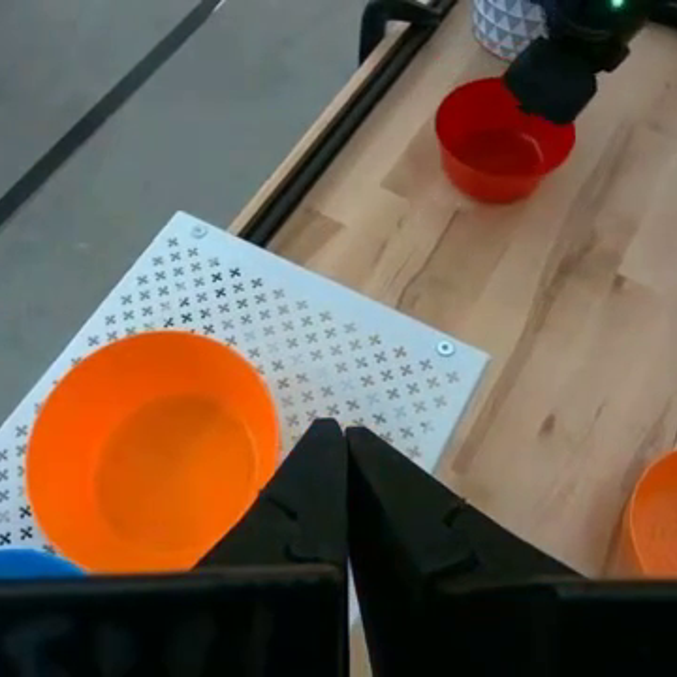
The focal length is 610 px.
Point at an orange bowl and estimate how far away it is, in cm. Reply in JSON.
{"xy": [149, 452], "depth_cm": 32.2}
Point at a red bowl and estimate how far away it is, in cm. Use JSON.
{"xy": [497, 140], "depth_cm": 57.1}
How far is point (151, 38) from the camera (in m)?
1.986
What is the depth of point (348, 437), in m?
0.100
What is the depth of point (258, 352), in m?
0.349
